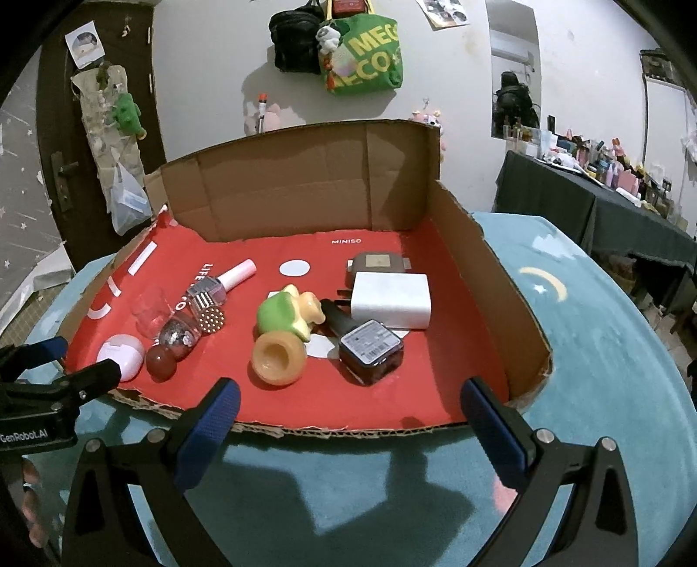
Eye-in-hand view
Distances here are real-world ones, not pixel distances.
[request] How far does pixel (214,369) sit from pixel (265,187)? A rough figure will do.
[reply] ~22 centimeters.
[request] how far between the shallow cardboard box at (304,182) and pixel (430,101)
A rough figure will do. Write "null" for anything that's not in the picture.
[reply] ~108 centimeters.
